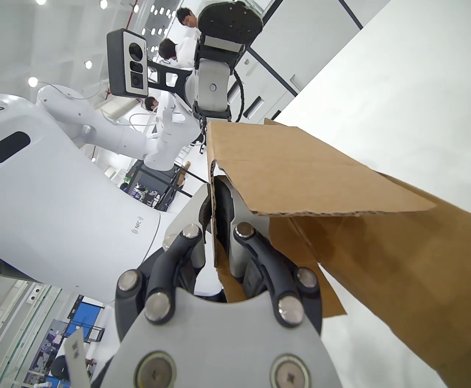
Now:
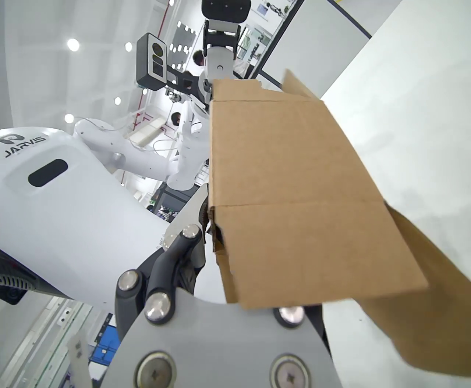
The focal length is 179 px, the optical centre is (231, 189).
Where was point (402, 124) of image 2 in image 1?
[383, 121]
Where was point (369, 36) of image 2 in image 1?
[360, 27]
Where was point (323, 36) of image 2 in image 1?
[316, 19]
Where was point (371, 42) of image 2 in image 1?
[361, 33]
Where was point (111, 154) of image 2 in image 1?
[80, 126]
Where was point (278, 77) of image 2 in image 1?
[267, 57]
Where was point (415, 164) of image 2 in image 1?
[391, 162]
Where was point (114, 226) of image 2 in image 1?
[85, 208]
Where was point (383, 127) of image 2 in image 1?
[365, 122]
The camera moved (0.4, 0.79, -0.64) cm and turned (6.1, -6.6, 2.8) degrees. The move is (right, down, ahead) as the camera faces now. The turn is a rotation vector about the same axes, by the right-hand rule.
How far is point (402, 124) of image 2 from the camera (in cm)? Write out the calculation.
Same point in image 1: (383, 121)
Lens distortion: too large to triangulate
Estimated depth ≈ 27.7 cm
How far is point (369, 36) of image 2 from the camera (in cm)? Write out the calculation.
Same point in image 1: (360, 27)
Lens distortion: too large to triangulate
Estimated depth ≈ 69.4 cm
